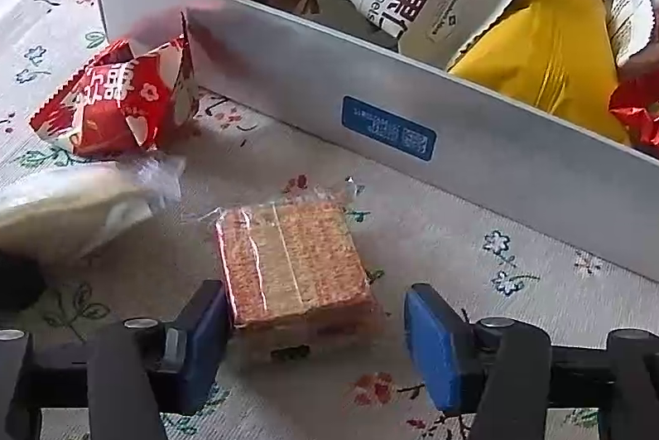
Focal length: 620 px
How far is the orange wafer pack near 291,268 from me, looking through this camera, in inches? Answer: about 5.5 in
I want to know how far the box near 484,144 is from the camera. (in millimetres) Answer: about 178 mm
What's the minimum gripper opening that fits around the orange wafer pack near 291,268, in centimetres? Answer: about 3.2 cm
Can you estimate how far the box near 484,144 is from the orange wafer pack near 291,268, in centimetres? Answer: about 7.3 cm
